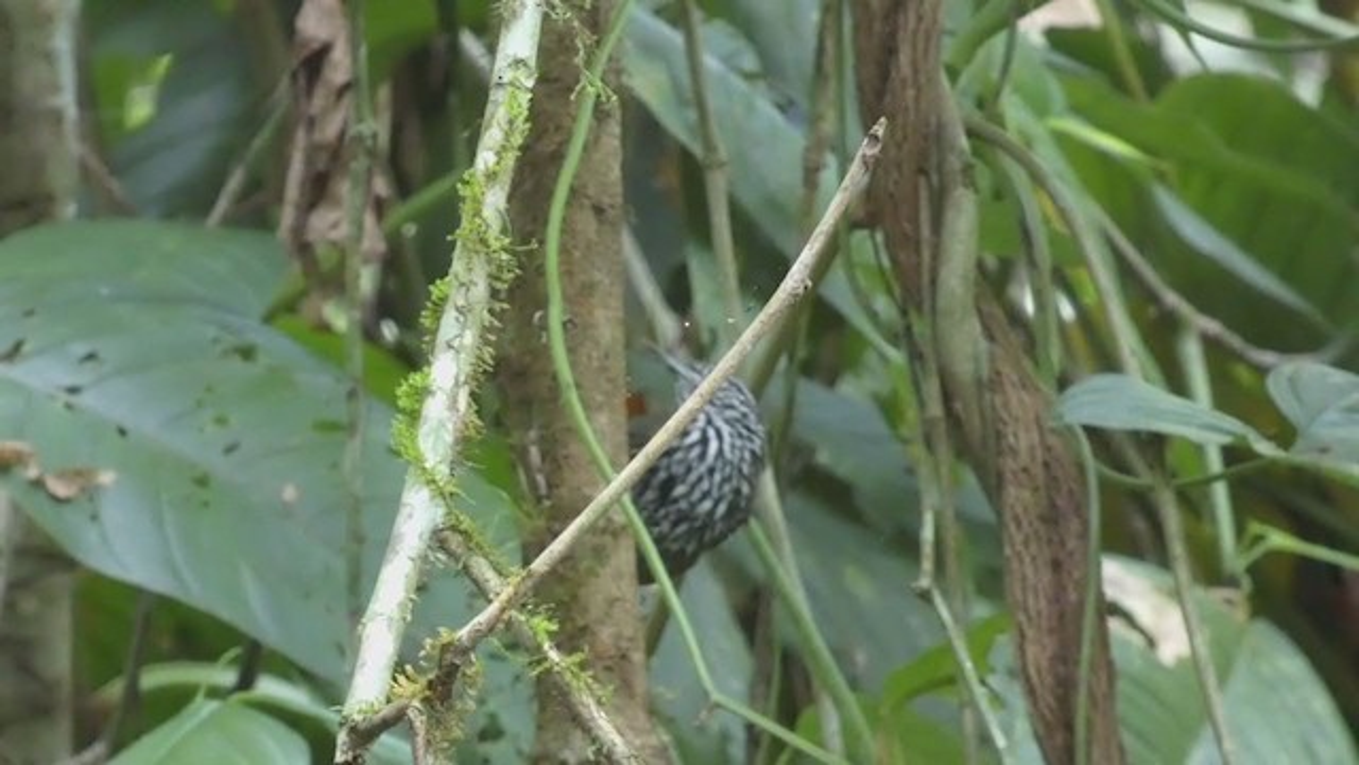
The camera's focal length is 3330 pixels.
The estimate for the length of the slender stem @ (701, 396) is 0.2 m.
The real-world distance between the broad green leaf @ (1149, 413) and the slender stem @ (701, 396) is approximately 0.4 m.
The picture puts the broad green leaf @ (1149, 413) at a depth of 1.4 m.
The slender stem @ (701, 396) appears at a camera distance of 1.1 m.
